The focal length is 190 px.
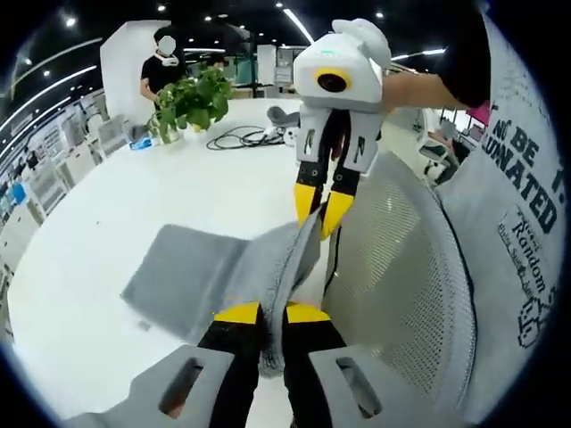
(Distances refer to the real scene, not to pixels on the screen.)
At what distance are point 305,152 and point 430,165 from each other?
8.432 ft

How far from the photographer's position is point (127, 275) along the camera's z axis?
257 millimetres

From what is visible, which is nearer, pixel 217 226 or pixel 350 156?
pixel 350 156

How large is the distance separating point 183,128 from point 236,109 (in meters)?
0.71

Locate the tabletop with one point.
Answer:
(98,223)

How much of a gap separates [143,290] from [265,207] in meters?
0.29

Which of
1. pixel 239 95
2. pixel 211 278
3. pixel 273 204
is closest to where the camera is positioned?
pixel 211 278

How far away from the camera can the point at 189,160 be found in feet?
1.86

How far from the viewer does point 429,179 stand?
1923mm

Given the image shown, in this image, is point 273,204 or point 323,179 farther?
point 273,204

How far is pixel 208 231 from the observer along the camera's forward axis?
344 mm

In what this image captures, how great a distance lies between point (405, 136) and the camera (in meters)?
3.53

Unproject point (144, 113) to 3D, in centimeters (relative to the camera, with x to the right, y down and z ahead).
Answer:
(-200.8, -154.5, 198.6)

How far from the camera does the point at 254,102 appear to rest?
1.37 meters

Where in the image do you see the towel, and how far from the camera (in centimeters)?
[192, 277], 27.1 centimeters

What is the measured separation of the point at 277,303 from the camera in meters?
0.10

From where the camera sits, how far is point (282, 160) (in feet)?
1.83

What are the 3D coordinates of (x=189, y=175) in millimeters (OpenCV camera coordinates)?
(-259, -120, 496)
